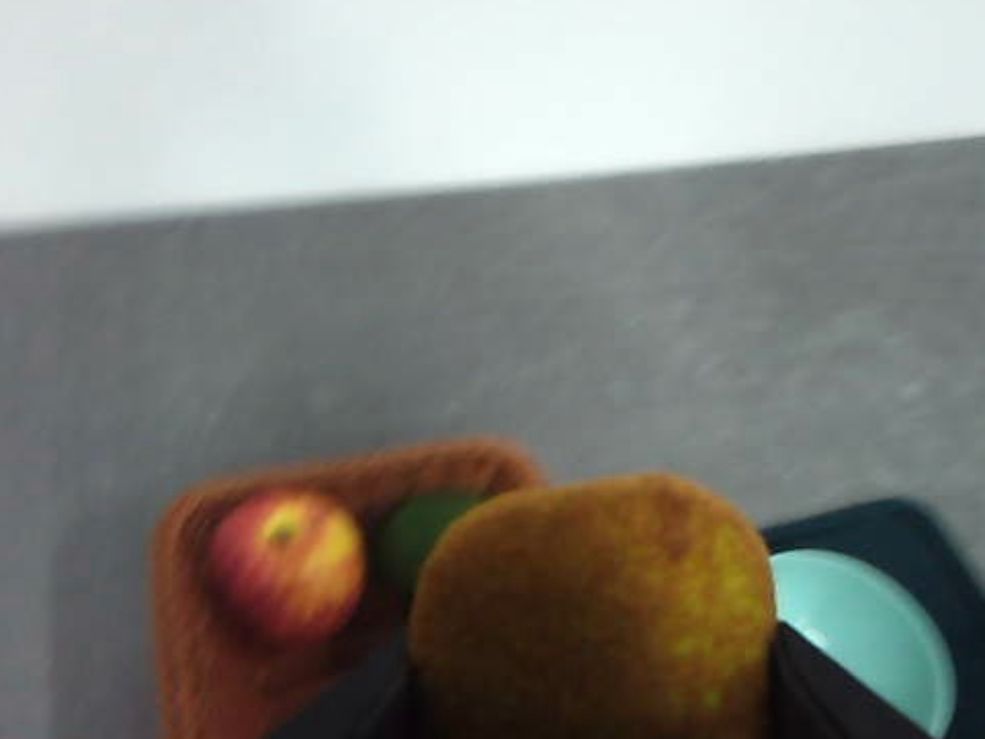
Jaw opening for the red-and-yellow apple at (287, 561)? [millimetres] Just the number.
71
The golden-brown fruit at (592, 623) is how far from the camera? [millimetres] Just the number.
99
Estimate the true distance between the golden-brown fruit at (592, 623) and the red-and-yellow apple at (287, 561). [millimetres] Just the number.
367
